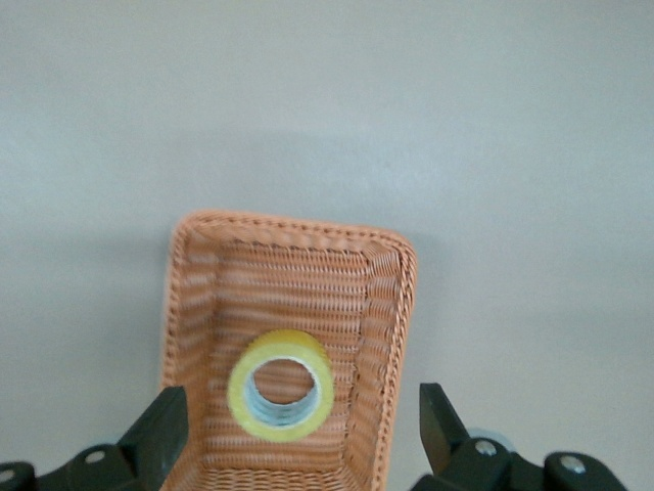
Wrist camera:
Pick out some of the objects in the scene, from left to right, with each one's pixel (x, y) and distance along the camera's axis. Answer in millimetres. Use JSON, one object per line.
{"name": "brown wicker basket", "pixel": [234, 278], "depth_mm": 443}
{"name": "yellow tape roll", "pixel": [262, 418], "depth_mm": 422}

